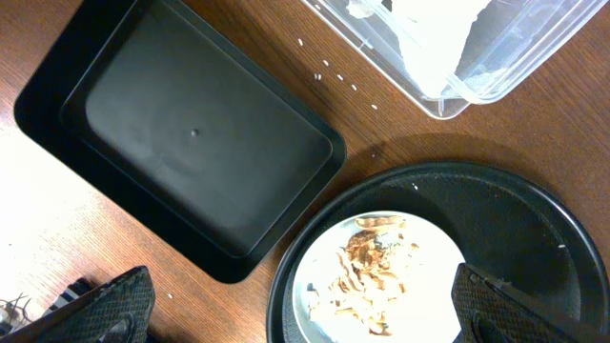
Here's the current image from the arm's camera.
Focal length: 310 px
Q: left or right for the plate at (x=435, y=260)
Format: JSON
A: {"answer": "right"}
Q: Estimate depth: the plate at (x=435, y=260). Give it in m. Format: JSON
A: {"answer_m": 0.33}
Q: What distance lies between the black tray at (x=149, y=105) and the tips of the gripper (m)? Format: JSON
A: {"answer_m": 0.30}
